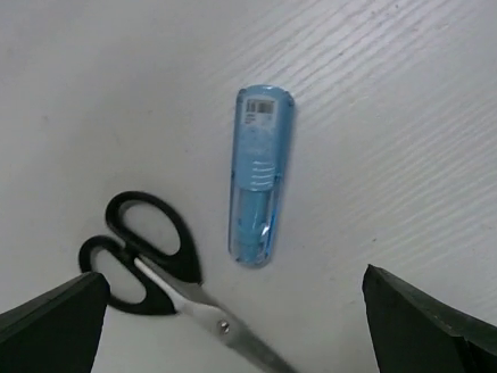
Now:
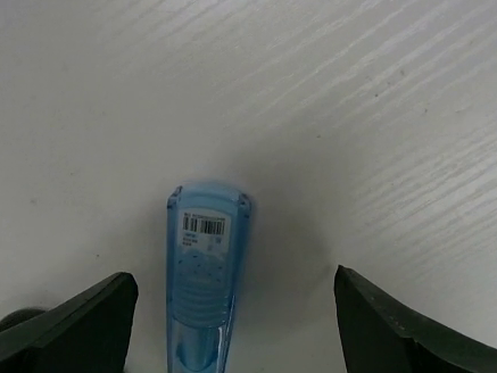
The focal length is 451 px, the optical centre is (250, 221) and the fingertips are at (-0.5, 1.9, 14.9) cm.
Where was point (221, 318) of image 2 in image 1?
[270, 184]
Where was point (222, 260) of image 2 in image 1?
[271, 134]
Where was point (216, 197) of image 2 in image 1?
[269, 89]
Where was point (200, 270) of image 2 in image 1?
[256, 142]
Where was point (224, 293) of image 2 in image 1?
[272, 162]
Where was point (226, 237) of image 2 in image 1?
[275, 115]
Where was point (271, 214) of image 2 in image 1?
[311, 121]
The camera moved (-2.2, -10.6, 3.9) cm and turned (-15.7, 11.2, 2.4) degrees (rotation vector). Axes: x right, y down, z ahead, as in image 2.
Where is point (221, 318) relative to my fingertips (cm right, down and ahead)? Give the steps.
In image 1: (270, 184)
Lens distortion: small
Corrected for the turn = (270, 184) rotated by (15.7, -11.2, -2.4) degrees = (175, 53)
Shift in y = 53 - 318 = -265 px
Pixels from centre = 53 - 221 = -168 px
Depth = (focal length * move down - pixels from centre * move ahead) / shift = (451 * (-10.6) - (-168) * 3.9) / (-265) = (-4780.6 - (-655.2)) / (-265) = -4125.4 / (-265) = 15.6 cm
Right of the camera = (x - centre x) * depth / focal length = (221 - 250) * 15.6 / 451 = -1.0 cm
Down from the camera = (y - centre y) * depth / focal length = (318 - 221) * 15.6 / 451 = 3.4 cm
From the fingertips = (right, down, depth) - fingertips = (-1.0, 3.4, 15.6) - (-0.5, 1.9, 14.9) = (-0.5, 1.5, 0.7) cm
Would the fingertips close on that exact spot? maybe
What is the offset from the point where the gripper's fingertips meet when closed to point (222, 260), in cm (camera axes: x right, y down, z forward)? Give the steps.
In image 1: (271, 134)
Lens distortion: small
Corrected for the turn = (271, 134) rotated by (15.7, -11.2, -2.4) degrees = (173, -6)
Shift in y = -6 - 260 = -266 px
Pixels from centre = -6 - 221 = -227 px
Depth = (focal length * move down - pixels from centre * move ahead) / shift = (451 * (-10.6) - (-227) * 3.9) / (-266) = (-4780.6 - (-885.3)) / (-266) = -3895.3 / (-266) = 14.6 cm
Right of the camera = (x - centre x) * depth / focal length = (222 - 250) * 14.6 / 451 = -0.9 cm
Down from the camera = (y - centre y) * depth / focal length = (260 - 221) * 14.6 / 451 = 1.3 cm
From the fingertips = (right, down, depth) - fingertips = (-0.9, 1.3, 14.6) - (-0.5, 1.9, 14.9) = (-0.4, -0.6, -0.3) cm
Would the fingertips close on that exact spot? yes
